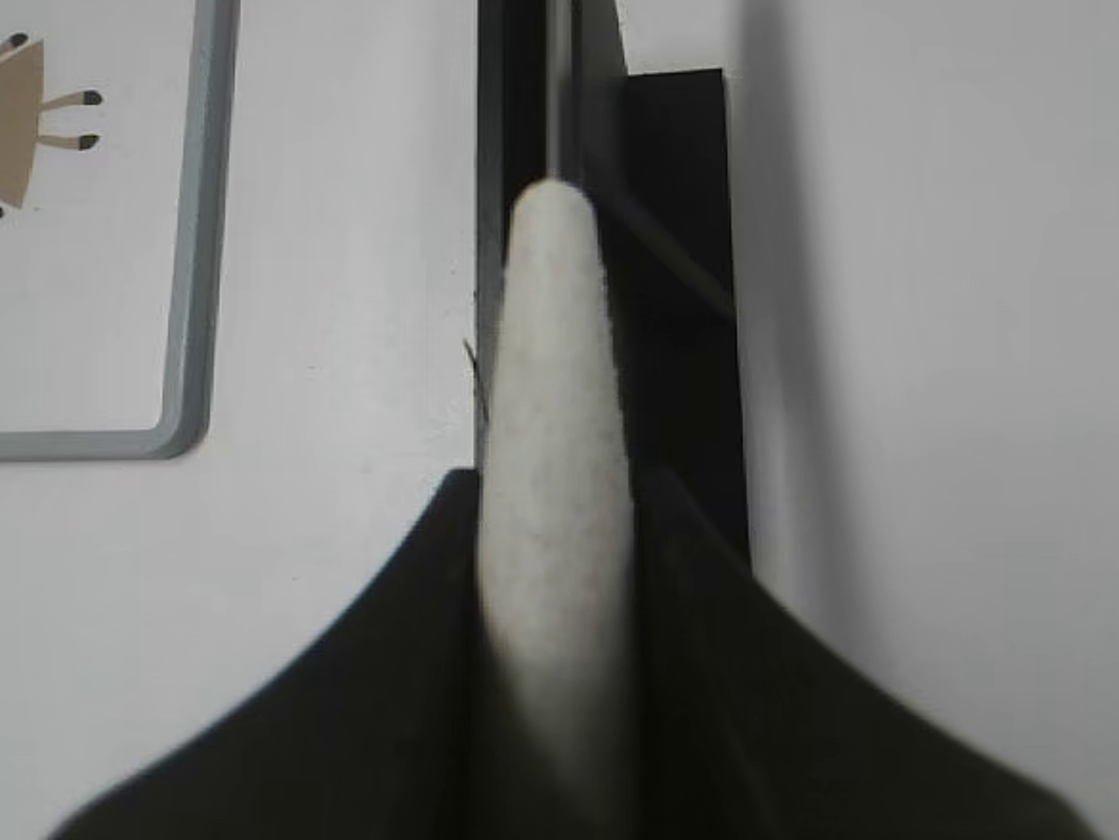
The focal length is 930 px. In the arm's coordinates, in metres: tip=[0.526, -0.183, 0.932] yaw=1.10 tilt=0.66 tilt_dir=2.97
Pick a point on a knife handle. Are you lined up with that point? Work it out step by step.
Knife handle: at (558, 441)
Where the gripper would land if lowered vertically: (561, 543)
Gap right in the image ≈ 0.005 m
Gap up in the image ≈ 0.010 m
Image right, in the arm's axes = (cos(yaw), sin(yaw)) = (cos(1.10), sin(1.10)) = (0.454, 0.891)
Image up, in the arm's axes = (-sin(yaw), cos(yaw)) = (-0.891, 0.454)
Move = gap right · image right + gap up · image up = 0.005 · (0.454, 0.891) + 0.010 · (-0.891, 0.454) = (-0.007, 0.009) m
Target = tip + move = (0.526, -0.183) + (-0.007, 0.009) = (0.519, -0.174) m
Distance to move = √((-0.007)² + 0.009²) = 0.011 m
Lined up (within 0.02 m)? 0.011 < 0.02, so yes
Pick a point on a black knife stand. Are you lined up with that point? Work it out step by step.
Black knife stand: at (673, 210)
Where the gripper would land if lowered vertically: (561, 543)
Gap right in the image ≈ 0.003 m
Gap up in the image ≈ 0.097 m
Image right, in the arm's axes = (cos(yaw), sin(yaw)) = (cos(1.10), sin(1.10)) = (0.454, 0.891)
Image up, in the arm's axes = (-sin(yaw), cos(yaw)) = (-0.891, 0.454)
Move = gap right · image right + gap up · image up = 0.003 · (0.454, 0.891) + 0.097 · (-0.891, 0.454) = (-0.085, 0.047) m
Target = tip + move = (0.526, -0.183) + (-0.085, 0.047) = (0.441, -0.136) m
Distance to move = √((-0.085)² + 0.047²) = 0.097 m
Lined up (within 0.02 m)? 0.097 ≥ 0.02, so no
